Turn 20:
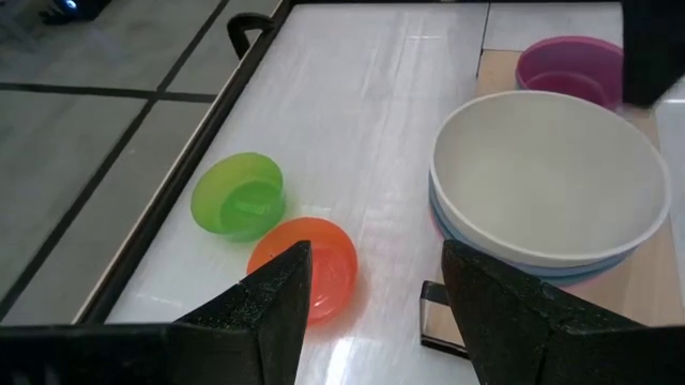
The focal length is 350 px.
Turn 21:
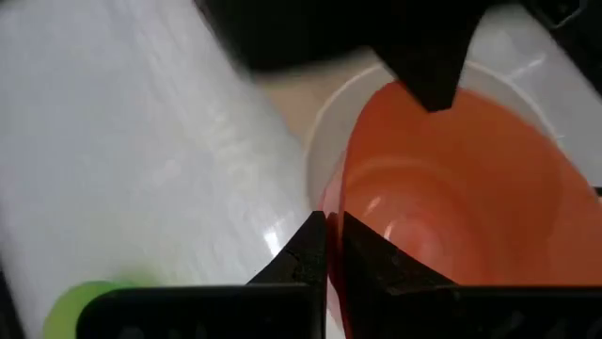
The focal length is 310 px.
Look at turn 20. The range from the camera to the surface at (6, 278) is 1.29 metres.
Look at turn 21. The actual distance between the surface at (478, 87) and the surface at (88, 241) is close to 0.47 metres.
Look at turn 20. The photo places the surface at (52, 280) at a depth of 1.25 metres.
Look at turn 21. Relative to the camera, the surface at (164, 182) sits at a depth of 0.35 metres.
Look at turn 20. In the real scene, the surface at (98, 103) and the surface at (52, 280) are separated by 0.98 metres, point to point.
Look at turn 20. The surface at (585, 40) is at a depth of 0.38 metres.
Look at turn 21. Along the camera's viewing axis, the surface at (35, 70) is 0.38 metres out.
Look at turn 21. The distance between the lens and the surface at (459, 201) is 0.13 metres.
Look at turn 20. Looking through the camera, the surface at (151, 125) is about 1.62 metres away.
